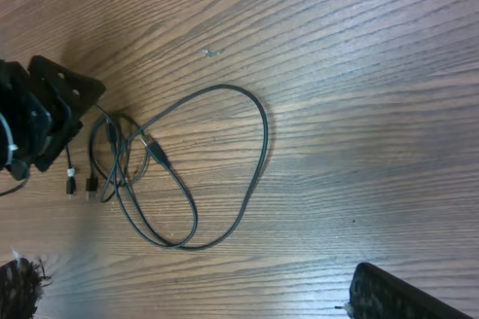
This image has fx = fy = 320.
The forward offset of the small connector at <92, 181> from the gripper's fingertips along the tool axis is 0.319 metres.
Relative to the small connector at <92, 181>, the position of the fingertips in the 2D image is lower.
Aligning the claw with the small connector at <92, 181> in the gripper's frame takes 0.152 metres to the left and 0.138 metres down.
